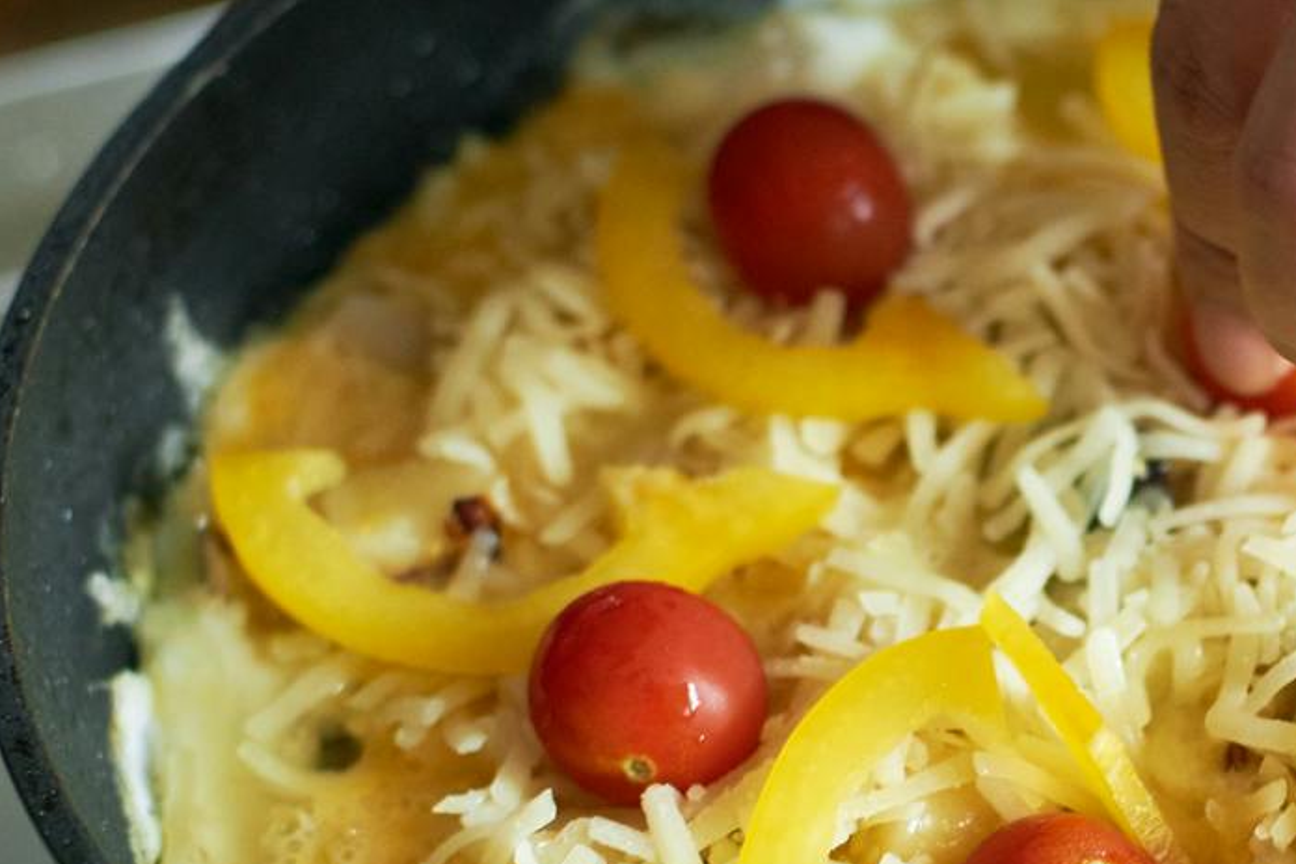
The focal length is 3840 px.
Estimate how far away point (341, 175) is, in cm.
49.8
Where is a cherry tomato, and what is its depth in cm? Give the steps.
Location: (645, 689)
Opposite edges: (529, 686), (764, 691)
Apparent span = √((764 − 529)² + (691 − 686)²) = 235 px
Real span ≈ 2.5 cm
Depth = focal length × real span / apparent span = 3840 × 2.5 / 235 = 40.9 cm
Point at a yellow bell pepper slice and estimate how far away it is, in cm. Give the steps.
Location: (485, 626)
Opposite edges: (241, 563), (825, 513)
Apparent span = √((825 − 241)² + (563 − 513)²) = 586 px
Real span ≈ 6.8 cm
Depth = focal length × real span / apparent span = 3840 × 6.8 / 586 = 44.6 cm
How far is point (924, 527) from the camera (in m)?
0.450
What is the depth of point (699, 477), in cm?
46.0
